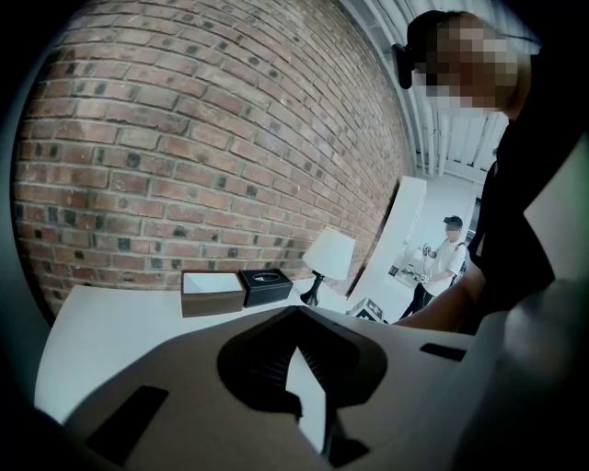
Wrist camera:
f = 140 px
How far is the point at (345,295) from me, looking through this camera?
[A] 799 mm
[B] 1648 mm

[B] 1648 mm

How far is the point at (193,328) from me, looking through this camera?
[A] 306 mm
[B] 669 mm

[A] 306 mm

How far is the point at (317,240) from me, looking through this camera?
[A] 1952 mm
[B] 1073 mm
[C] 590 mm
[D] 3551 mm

[C] 590 mm

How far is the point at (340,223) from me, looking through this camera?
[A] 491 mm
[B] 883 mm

[B] 883 mm

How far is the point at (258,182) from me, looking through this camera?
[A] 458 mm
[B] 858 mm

[A] 458 mm

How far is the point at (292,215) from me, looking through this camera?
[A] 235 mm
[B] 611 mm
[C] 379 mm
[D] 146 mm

[B] 611 mm

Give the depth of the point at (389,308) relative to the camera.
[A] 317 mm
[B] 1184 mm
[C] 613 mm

[B] 1184 mm

